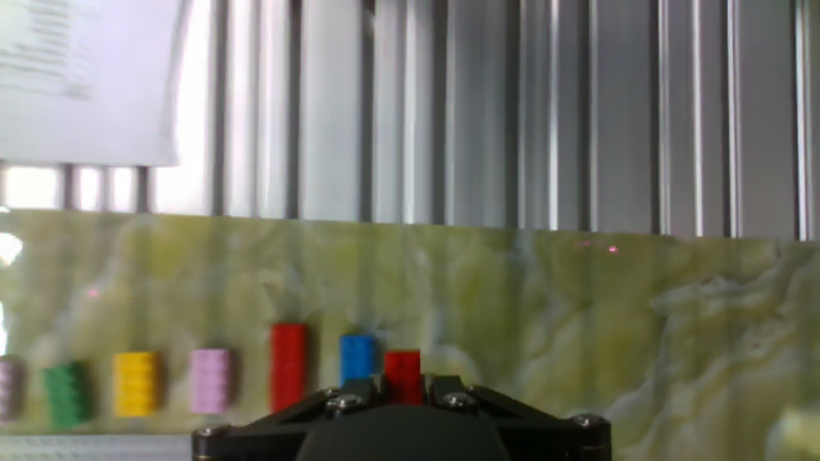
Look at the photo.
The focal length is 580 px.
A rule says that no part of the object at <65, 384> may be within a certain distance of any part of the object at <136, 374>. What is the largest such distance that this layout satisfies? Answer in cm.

1.9 centimetres

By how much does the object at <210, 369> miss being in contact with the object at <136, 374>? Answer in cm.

1.8 centimetres

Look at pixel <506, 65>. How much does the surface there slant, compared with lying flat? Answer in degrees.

0°

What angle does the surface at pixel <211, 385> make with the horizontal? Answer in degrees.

4°

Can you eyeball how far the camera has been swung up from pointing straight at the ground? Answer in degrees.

3°

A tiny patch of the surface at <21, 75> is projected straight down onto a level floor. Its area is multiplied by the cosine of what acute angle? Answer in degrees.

1°

